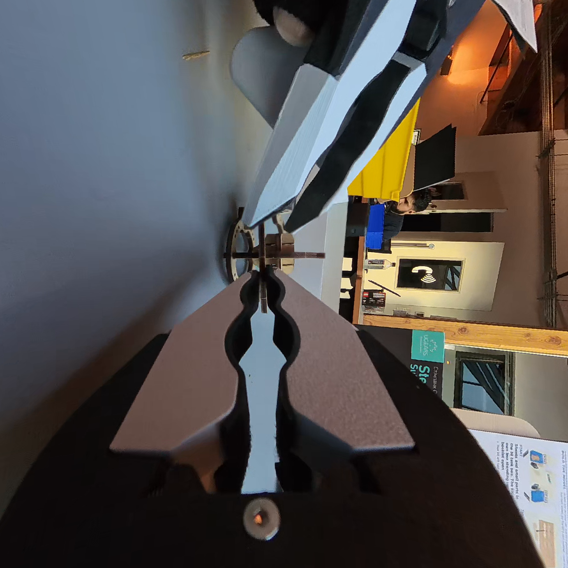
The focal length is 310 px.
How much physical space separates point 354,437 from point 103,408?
5.7 cm

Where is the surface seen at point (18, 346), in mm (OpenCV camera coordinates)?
(-61, 14, 68)

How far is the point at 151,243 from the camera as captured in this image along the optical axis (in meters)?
0.11

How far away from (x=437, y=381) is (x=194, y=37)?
437 millimetres

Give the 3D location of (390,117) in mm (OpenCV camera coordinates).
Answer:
(51, -82, 164)

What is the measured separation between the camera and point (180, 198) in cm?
12.7

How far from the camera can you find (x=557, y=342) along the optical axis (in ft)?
8.10

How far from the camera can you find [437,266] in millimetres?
4435

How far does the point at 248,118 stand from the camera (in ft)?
0.62

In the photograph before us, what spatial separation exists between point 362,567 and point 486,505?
0.03m

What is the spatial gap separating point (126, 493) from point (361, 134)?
0.564 feet

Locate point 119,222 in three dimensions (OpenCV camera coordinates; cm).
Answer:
(-5.2, -1.9, 9.6)

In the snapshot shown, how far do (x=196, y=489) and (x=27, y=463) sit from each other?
0.05 m

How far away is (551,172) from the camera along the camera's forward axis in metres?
4.36

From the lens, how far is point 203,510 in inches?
1.91

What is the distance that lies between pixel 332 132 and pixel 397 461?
115mm

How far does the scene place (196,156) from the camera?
13.7 cm

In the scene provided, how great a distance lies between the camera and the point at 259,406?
23.6cm
